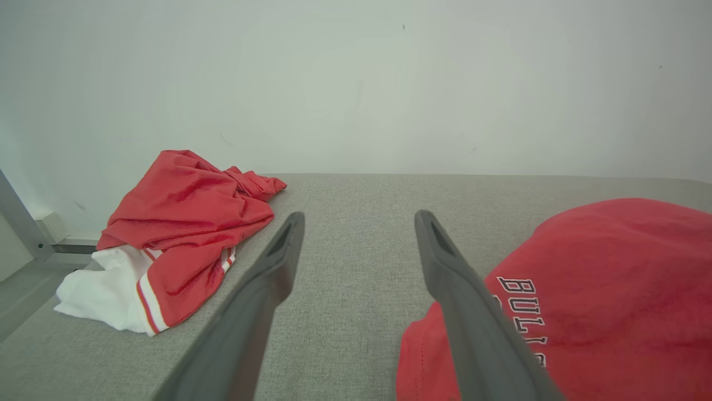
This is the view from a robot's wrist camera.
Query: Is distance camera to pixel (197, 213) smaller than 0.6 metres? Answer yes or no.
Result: Yes.
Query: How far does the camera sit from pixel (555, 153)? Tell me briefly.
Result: That's 0.639 metres.
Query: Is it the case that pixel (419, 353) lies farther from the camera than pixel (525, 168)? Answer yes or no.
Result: No.
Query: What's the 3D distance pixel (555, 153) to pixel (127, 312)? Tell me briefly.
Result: Best guess: 0.832 metres.
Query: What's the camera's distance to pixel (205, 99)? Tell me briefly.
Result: I'd say 0.593 metres.
